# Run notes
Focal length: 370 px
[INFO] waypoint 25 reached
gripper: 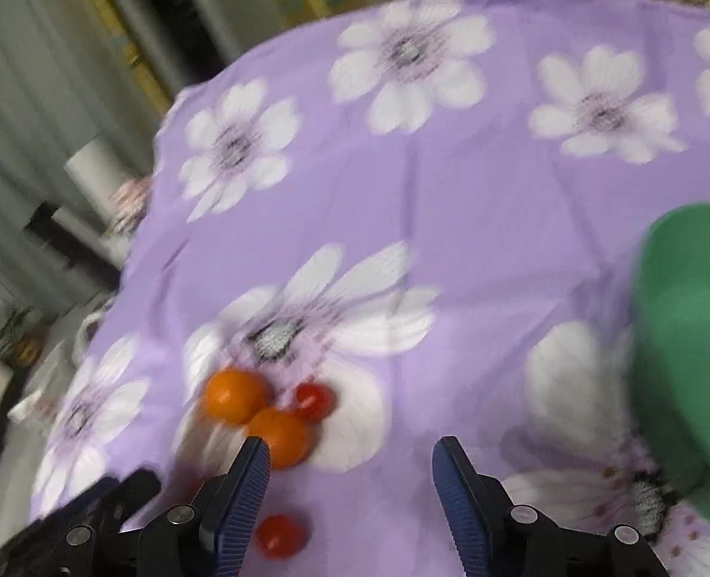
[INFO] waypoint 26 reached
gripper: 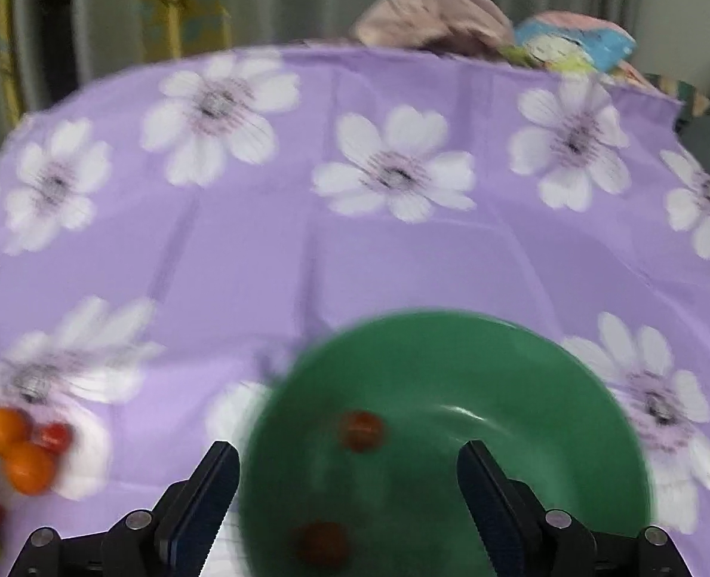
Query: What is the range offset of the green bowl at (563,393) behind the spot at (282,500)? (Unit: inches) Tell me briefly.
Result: Roughly 1.0 in.
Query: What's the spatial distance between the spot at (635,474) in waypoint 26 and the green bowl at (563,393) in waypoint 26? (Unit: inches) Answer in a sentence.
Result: They're about 2.7 in apart.
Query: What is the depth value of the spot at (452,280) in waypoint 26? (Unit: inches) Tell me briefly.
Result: Maybe 14.0 in.
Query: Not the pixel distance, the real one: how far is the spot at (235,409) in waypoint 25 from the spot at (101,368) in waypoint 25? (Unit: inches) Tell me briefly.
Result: Looks like 11.0 in.
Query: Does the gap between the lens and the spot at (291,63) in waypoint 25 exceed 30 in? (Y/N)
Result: N
